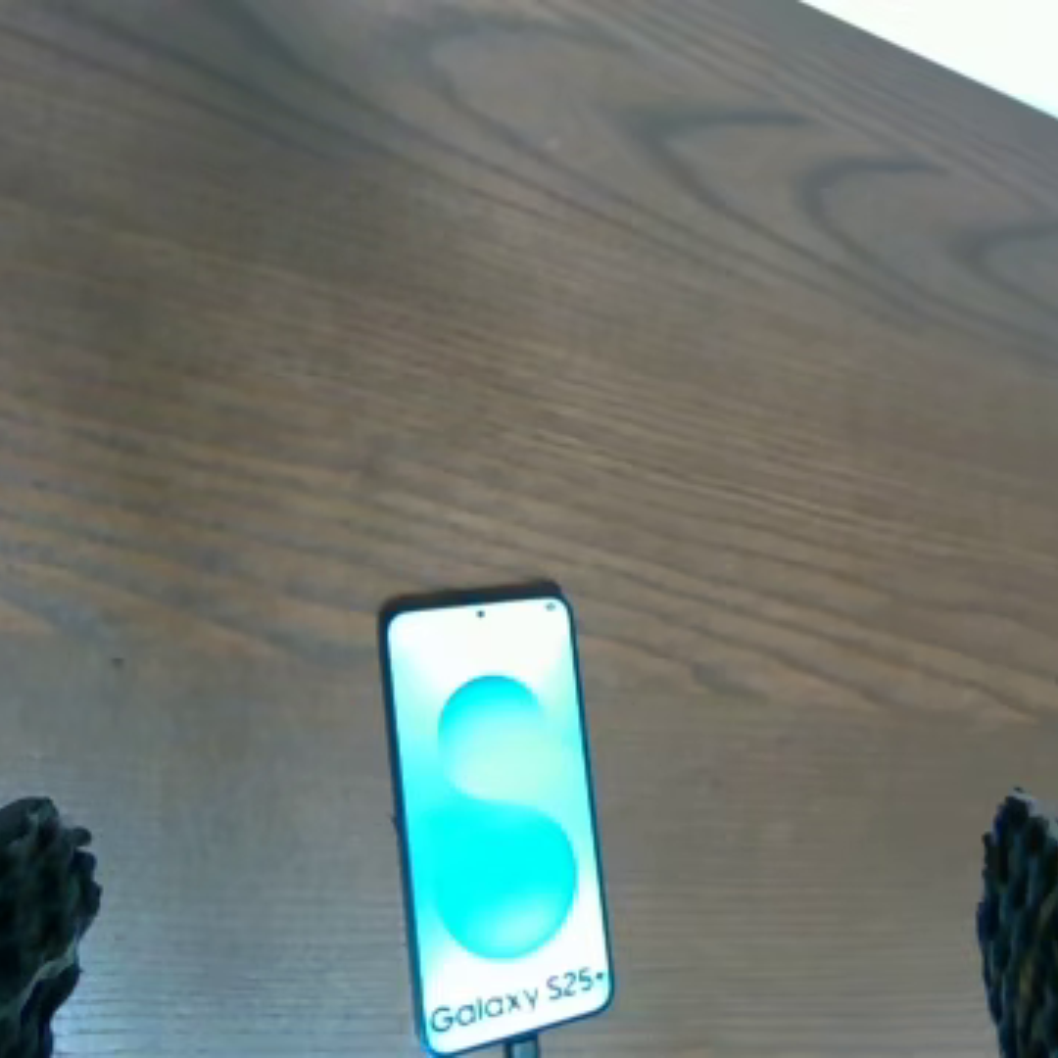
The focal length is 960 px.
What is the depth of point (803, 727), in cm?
41.9
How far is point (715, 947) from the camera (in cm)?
38.6
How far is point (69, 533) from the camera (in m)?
0.309
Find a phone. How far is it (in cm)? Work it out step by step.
Location: (489, 736)
Edge pixels: (398, 828), (591, 807)
Span in pixels = sqrt((591 - 398)^2 + (828 - 807)^2) = 194 px
Actual span: about 7.3 cm
Depth = focal length * actual span / span in pixels = 960 * 7.3 / 194 = 36.1 cm
